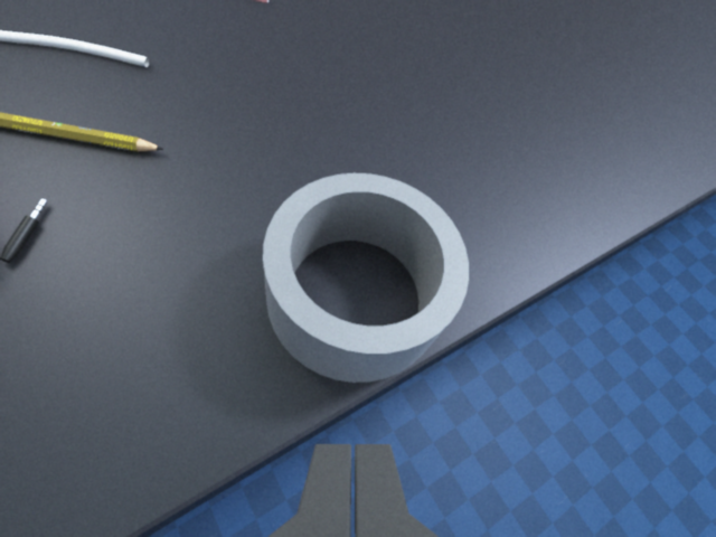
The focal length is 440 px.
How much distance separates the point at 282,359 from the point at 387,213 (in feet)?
0.321

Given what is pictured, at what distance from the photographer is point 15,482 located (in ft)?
0.620

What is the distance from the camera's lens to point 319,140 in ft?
1.021

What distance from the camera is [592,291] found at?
3.365 ft

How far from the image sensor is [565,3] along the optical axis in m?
0.453

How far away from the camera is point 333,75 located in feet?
1.139

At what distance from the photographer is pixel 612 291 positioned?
3.393 feet

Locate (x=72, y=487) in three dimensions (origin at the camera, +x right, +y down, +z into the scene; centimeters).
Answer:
(-12.4, 9.5, 19.1)

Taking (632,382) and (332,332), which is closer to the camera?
(332,332)

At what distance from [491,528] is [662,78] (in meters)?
0.713

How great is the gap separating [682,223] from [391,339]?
1313 mm

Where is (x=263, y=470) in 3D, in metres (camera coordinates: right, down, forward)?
(-0.160, 0.343, 0.746)

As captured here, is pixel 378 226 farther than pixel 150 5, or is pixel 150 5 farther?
pixel 150 5

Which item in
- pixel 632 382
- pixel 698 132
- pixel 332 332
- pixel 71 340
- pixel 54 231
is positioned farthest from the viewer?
pixel 632 382

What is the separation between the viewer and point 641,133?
368 mm

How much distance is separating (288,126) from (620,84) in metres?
0.307

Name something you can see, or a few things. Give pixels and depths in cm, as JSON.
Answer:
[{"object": "pencil", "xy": [75, 133], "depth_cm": 27.4}, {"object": "plug", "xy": [22, 234], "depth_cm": 23.8}]

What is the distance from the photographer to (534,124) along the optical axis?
0.353m
